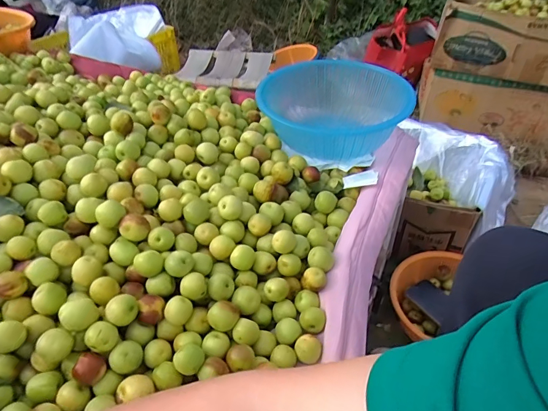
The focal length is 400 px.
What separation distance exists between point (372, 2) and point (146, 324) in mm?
2246

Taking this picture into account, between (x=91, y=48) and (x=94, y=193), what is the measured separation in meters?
1.247

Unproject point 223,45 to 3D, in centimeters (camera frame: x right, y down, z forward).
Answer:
(-30.2, -95.1, 240.3)

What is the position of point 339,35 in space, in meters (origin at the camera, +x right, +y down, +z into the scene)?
(0.372, -0.966, 2.276)

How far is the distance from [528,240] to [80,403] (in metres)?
0.500

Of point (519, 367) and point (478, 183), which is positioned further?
point (478, 183)

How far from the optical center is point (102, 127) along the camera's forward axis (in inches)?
26.51

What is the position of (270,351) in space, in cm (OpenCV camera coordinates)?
(-0.3, 17.5, 47.3)

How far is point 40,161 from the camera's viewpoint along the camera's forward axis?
1.855ft

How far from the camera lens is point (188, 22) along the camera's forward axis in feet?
8.393

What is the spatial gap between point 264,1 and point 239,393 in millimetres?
2489

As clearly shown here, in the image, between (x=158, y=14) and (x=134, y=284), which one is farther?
(x=158, y=14)

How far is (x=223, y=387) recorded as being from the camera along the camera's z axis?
269 millimetres

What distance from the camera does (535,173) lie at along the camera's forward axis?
53.37 inches

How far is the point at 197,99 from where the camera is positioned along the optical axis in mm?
872

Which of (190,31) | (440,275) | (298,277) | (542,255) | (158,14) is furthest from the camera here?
(190,31)

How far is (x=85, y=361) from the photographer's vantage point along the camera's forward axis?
416mm

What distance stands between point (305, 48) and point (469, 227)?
1523 millimetres

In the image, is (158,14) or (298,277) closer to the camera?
(298,277)

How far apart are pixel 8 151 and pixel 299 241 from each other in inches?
16.46

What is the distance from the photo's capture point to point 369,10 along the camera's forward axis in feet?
7.259

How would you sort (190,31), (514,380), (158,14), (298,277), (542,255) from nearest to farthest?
(514,380) → (542,255) → (298,277) → (158,14) → (190,31)

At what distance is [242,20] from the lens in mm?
2492
